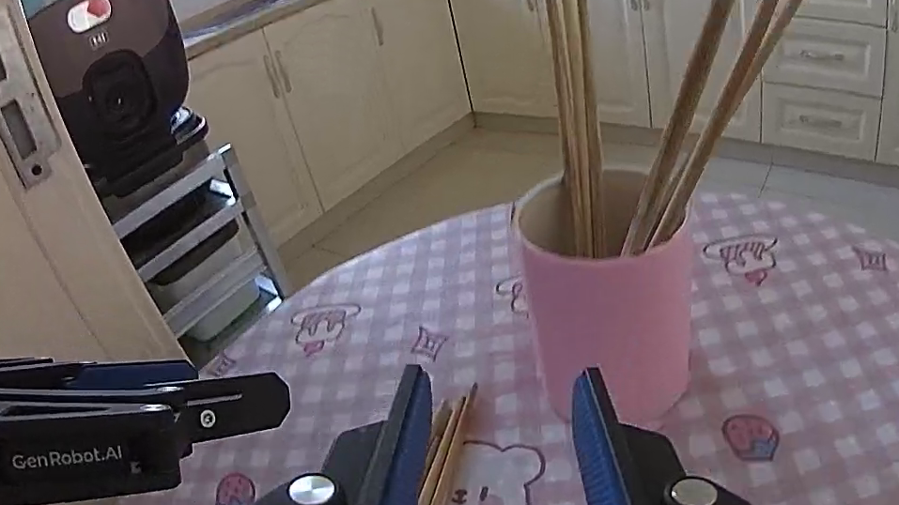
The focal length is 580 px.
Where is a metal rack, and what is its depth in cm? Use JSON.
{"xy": [257, 265], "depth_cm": 100.0}
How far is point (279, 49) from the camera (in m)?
1.599
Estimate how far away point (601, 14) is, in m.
1.861
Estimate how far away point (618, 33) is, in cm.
187.0
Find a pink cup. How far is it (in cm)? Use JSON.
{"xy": [618, 315], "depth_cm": 23.6}
